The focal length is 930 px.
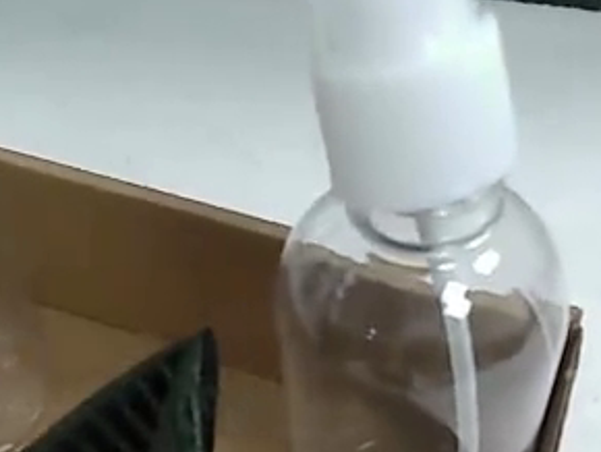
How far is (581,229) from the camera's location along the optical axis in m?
0.269

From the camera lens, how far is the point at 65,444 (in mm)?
106

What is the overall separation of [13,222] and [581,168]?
0.169 metres

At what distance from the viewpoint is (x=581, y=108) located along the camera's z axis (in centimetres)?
30.9

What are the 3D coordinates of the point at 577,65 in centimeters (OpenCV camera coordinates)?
(9.6, -5.5, 32.6)

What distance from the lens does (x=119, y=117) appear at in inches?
12.48

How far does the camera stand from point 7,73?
33.9 centimetres

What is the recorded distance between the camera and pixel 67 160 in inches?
11.85

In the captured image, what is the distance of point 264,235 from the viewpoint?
0.190m

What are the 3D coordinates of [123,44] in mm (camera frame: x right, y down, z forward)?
(-65, -67, 349)

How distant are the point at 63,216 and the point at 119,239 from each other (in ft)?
0.044

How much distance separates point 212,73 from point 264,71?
18 mm

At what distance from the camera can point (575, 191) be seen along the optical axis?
280 millimetres

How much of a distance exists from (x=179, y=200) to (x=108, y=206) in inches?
0.67

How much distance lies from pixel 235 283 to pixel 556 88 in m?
0.162

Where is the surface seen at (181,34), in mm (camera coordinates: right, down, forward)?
(-44, -71, 353)

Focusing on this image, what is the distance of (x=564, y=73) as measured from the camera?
324 millimetres

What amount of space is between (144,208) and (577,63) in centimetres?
19.0
